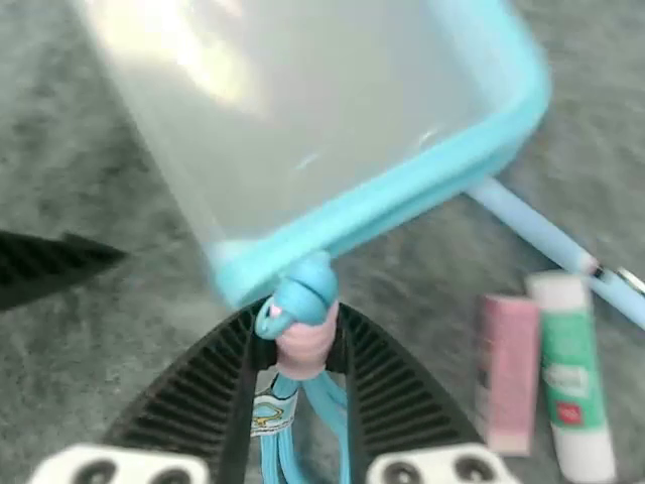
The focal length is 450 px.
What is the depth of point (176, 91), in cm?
17.2
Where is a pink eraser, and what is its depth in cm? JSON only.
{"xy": [505, 371], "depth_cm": 17.0}
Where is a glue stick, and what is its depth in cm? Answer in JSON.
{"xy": [574, 379], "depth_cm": 17.1}
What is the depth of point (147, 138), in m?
0.171
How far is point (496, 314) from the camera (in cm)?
17.2
